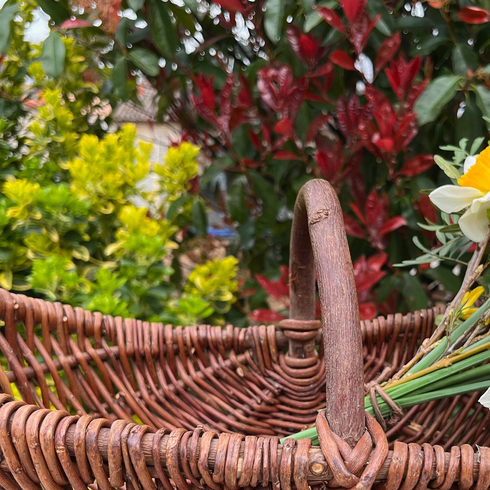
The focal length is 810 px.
The estimated depth of the basket handle at (336, 301) from the camera is 0.410 m.
